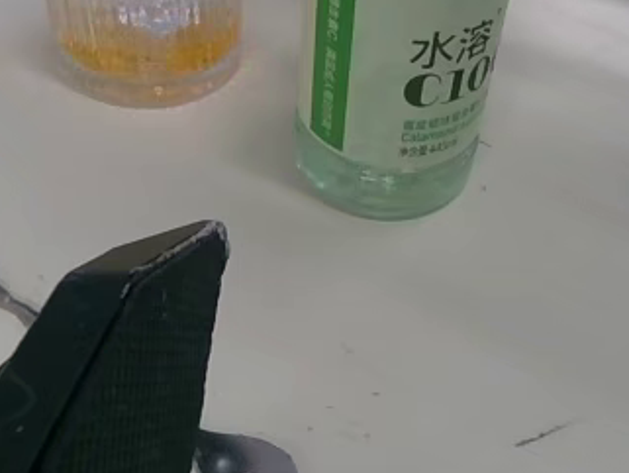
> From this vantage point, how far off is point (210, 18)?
It's about 26.7cm away.
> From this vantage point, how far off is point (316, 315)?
It's about 22.1cm away.
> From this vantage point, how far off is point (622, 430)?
It's about 19.9cm away.
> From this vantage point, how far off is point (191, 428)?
It's about 8.9cm away.
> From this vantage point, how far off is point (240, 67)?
It's about 30.0cm away.
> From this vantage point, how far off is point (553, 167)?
It's about 26.8cm away.
